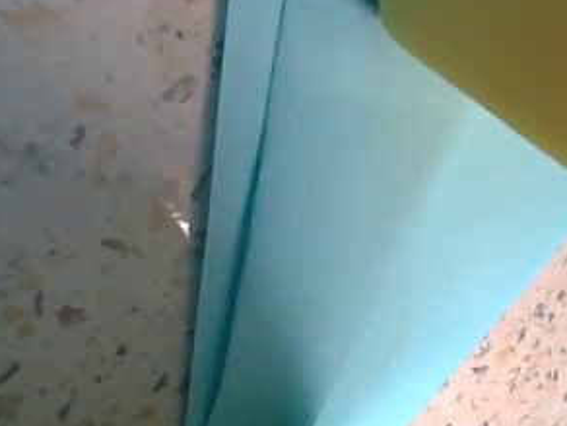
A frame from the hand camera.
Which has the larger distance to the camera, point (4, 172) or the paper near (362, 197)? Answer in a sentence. Of point (4, 172) and the paper near (362, 197), the one with the larger depth is the paper near (362, 197).
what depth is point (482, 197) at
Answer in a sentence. The estimated depth of point (482, 197) from the camera is 10.4 centimetres.
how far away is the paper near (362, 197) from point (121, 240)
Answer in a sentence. The distance from point (121, 240) to the paper near (362, 197) is 3.1 centimetres.
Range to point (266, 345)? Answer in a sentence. The estimated depth of point (266, 345) from the camera is 8.8 centimetres.
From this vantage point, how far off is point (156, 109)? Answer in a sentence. In this image, the depth of point (156, 109) is roughly 6.9 centimetres.
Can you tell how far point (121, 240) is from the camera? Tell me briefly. In camera coordinates, point (121, 240) has a depth of 7.1 centimetres.
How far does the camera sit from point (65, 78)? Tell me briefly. The z-distance from the camera to point (65, 78) is 6.3 centimetres.
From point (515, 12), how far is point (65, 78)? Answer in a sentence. The actual distance between point (515, 12) and point (65, 78) is close to 3.8 centimetres.
